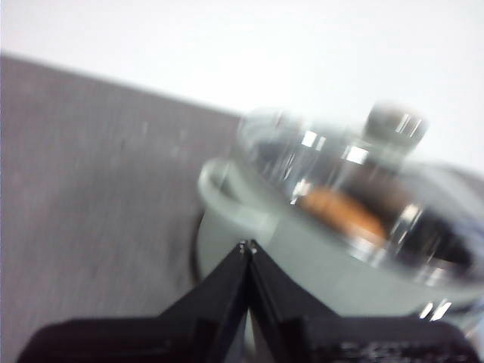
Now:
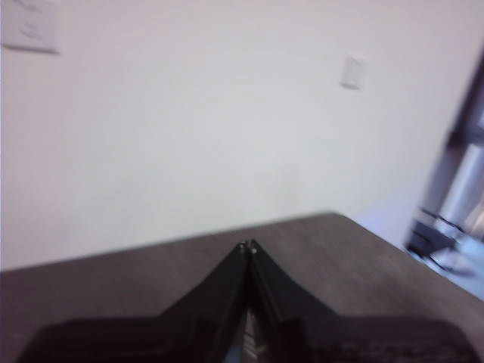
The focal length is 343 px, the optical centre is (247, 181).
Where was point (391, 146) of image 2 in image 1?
out of view
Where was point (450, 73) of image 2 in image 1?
out of view
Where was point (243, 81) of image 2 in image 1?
out of view
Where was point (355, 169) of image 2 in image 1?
out of view
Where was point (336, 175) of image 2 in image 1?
out of view
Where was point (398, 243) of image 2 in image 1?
out of view
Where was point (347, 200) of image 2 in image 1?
out of view
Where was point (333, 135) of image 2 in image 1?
out of view
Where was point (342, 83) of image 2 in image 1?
out of view
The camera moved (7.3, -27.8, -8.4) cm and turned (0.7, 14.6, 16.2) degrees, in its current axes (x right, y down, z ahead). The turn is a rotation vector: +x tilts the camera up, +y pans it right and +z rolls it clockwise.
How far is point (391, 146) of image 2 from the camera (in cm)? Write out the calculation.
In image 1: out of view, so can't triangulate
Depth by eye ≈ 133.9 cm
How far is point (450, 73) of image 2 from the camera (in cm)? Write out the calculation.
In image 1: out of view, so can't triangulate
Depth by eye ≈ 134.1 cm
